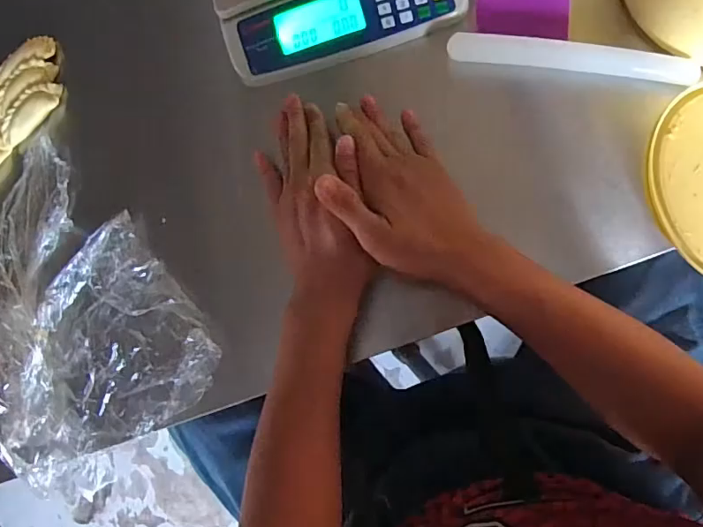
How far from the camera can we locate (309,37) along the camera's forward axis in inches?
18.05

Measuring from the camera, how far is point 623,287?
469 millimetres

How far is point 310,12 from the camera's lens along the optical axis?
1.482 feet

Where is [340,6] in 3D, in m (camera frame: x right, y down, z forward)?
(-0.022, -0.228, 0.448)

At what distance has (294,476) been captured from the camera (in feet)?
1.19

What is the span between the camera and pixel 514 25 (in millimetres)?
438

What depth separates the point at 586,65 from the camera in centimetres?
41.4

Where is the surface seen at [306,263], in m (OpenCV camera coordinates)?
(-0.033, 0.000, 0.399)

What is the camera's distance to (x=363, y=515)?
0.46 meters

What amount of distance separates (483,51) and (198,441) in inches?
18.52

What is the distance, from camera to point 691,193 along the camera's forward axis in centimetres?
39.6

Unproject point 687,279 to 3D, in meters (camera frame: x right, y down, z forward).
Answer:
(0.313, 0.013, 0.440)

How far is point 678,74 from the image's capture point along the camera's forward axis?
39.6 cm
